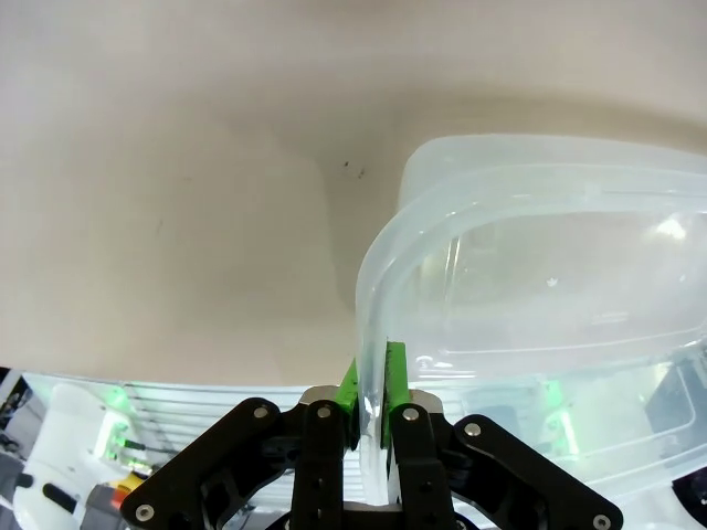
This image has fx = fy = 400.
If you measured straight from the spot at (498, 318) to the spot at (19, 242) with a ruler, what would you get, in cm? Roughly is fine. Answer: around 31 centimetres
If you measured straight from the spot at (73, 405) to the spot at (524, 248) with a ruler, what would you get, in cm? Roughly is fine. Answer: around 64 centimetres
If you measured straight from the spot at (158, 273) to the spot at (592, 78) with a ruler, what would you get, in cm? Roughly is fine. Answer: around 25 centimetres
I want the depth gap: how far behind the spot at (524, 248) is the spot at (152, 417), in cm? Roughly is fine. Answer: around 35 centimetres
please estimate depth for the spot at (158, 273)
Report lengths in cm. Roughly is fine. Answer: around 21 centimetres
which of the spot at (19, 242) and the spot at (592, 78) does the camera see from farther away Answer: the spot at (19, 242)
